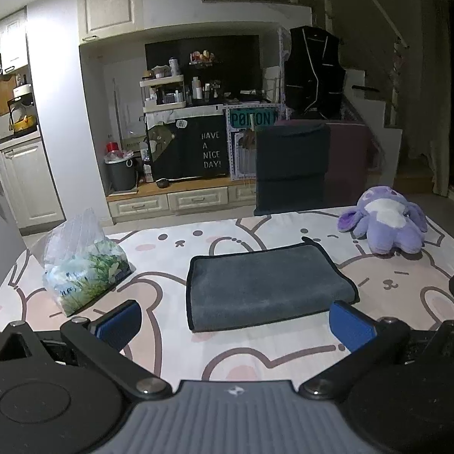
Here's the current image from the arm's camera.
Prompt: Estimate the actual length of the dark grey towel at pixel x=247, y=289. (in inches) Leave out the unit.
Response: 11.8

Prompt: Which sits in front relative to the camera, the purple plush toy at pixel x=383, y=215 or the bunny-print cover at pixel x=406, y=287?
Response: bunny-print cover

